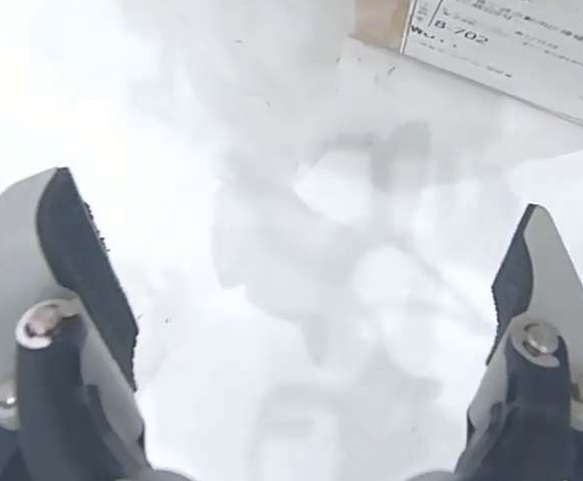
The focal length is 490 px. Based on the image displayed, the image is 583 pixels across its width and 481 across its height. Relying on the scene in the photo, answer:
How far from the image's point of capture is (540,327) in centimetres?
9.0

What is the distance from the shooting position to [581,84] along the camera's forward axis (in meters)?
0.134

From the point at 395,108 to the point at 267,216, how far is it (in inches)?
2.65

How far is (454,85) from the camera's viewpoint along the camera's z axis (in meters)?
0.182

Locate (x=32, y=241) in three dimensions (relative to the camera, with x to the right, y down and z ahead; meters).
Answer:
(-0.050, 0.000, 0.094)

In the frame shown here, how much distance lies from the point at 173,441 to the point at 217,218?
100 millimetres

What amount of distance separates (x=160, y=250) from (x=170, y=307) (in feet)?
0.082

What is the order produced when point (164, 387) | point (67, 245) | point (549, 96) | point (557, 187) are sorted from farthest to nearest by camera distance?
point (164, 387)
point (557, 187)
point (549, 96)
point (67, 245)

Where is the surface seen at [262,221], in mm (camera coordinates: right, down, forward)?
(-12, -8, 199)

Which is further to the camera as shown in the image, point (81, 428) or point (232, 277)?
point (232, 277)

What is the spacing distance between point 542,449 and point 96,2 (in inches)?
8.41

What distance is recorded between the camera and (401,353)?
0.202 metres

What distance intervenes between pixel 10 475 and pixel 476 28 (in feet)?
0.464

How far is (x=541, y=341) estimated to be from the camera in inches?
3.46

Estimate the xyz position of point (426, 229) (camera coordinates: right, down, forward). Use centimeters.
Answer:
(5.4, -0.4, 19.3)

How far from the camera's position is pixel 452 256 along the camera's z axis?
0.194 m

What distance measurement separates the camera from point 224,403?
0.697 feet

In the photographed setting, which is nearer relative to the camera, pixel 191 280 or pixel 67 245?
pixel 67 245

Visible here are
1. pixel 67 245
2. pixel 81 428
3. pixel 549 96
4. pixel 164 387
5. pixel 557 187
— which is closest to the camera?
pixel 81 428

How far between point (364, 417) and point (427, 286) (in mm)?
62

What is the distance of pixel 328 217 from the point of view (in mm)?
196

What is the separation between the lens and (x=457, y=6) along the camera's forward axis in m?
0.115
